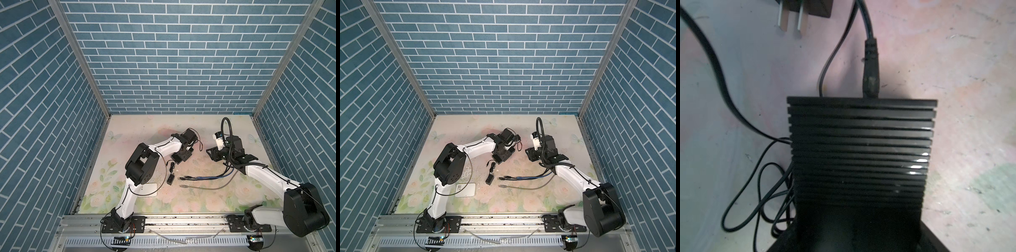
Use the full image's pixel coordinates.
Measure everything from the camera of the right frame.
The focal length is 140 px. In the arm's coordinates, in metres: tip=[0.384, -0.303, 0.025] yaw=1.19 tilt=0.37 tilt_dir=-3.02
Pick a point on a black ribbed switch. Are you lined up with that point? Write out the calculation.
Black ribbed switch: at (860, 141)
Going straight down, the gripper lands at: (857, 206)
Error right in the image ≈ 0.007 m
Error up in the image ≈ 0.052 m
Image right, in the arm's axes = (cos(yaw), sin(yaw)) = (cos(1.19), sin(1.19)) = (0.372, 0.928)
Image up, in the arm's axes = (-sin(yaw), cos(yaw)) = (-0.928, 0.372)
Move = error right * image right + error up * image up = 0.007 * (0.372, 0.928) + 0.052 * (-0.928, 0.372) = (-0.046, 0.026) m
Target = tip + move = (0.384, -0.303) + (-0.046, 0.026) = (0.338, -0.277) m
Distance to move = sqrt((-0.046)^2 + 0.026^2) = 0.053 m
Lined up (within 0.02 m)? 0.053 >= 0.02, so no
